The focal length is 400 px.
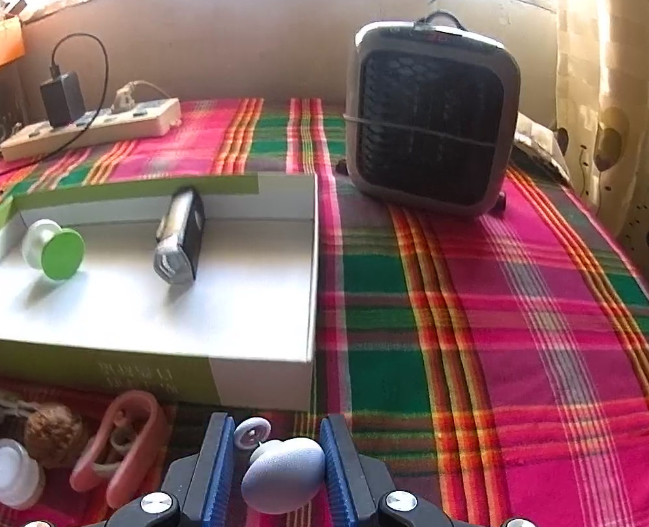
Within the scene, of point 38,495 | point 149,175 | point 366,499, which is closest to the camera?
point 366,499

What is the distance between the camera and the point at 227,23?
51.5 cm

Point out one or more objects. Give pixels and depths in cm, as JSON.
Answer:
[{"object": "pink clip", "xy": [125, 447], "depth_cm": 12.9}, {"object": "small heater", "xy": [432, 115], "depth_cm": 24.4}, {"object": "white cap", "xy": [11, 471], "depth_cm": 10.6}, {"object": "power strip", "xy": [96, 130], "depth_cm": 40.6}, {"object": "box", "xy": [145, 374], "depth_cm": 14.5}]

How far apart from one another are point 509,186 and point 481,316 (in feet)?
0.643

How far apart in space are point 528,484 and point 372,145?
0.735ft

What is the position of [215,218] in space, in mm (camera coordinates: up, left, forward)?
(32, 73, 267)

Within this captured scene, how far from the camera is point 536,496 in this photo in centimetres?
13.1

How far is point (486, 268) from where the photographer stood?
0.246m

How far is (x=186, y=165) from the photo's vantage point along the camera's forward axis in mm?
342

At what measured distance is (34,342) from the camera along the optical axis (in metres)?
0.135

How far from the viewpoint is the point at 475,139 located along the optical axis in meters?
0.242

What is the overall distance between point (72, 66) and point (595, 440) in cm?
79.0

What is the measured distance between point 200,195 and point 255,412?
156 mm

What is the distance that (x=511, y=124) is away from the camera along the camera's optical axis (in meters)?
0.233

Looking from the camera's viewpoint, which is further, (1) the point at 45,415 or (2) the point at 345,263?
(2) the point at 345,263

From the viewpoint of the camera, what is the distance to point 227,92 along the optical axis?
22.66 inches

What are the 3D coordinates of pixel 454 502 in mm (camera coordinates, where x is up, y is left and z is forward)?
(-90, -54, 131)

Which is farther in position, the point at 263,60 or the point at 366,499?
the point at 263,60
